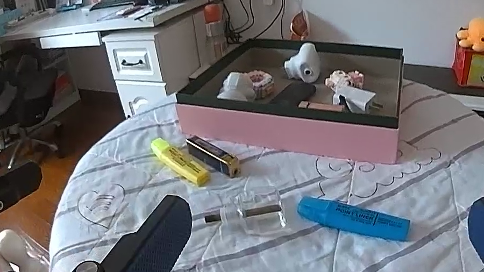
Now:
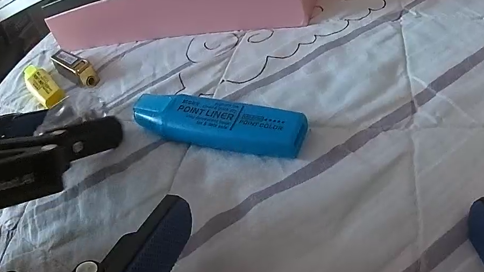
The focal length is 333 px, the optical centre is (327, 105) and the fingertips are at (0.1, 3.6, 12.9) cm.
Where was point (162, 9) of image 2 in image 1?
[293, 132]
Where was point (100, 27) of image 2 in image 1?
[231, 128]
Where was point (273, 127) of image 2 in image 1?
[396, 226]
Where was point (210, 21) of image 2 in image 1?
[329, 149]
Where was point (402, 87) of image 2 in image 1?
[452, 210]
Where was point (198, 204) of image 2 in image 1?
[356, 261]
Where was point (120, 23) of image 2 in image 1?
[252, 131]
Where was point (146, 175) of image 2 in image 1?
[314, 245]
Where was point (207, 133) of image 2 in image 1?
[357, 225]
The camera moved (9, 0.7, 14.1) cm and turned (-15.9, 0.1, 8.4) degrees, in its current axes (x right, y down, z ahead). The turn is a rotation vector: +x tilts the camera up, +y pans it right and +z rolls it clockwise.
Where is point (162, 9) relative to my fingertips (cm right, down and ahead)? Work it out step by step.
Match in image 1: (293, 132)
Lens distortion: too large to triangulate
Depth ~ 22.3 cm
Right of the camera ~ -12.5 cm
Down from the camera ~ -7.3 cm
From the fingertips = (right, down, depth) - fingertips = (-12.5, -7.3, 22.3) - (0.1, 3.6, 12.9) = (-12.6, -10.9, 9.4) cm
If I closed now, would that point be between the fingertips? no
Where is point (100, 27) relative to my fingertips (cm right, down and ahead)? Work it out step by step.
Match in image 1: (231, 128)
Lens distortion: too large to triangulate
Depth ~ 24.1 cm
Right of the camera ~ -20.3 cm
Down from the camera ~ -7.0 cm
From the fingertips = (right, down, depth) - fingertips = (-20.3, -7.0, 24.1) - (0.1, 3.6, 12.9) = (-20.4, -10.6, 11.2) cm
If I closed now, would that point be between the fingertips? no
